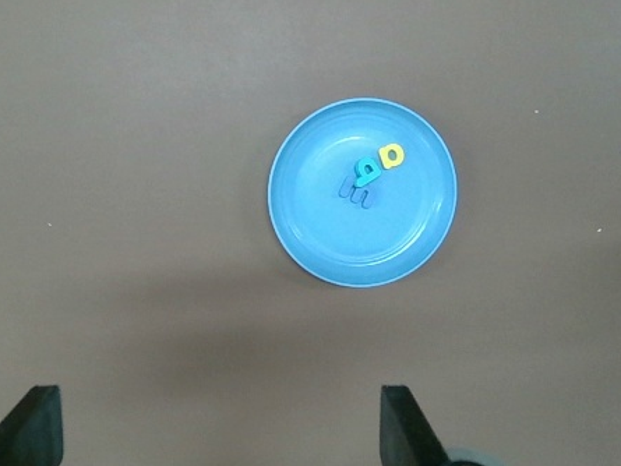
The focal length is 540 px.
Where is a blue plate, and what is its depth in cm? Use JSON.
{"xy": [362, 236], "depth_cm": 58.1}
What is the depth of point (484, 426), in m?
0.610
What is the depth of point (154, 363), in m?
0.597
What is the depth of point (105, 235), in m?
0.583
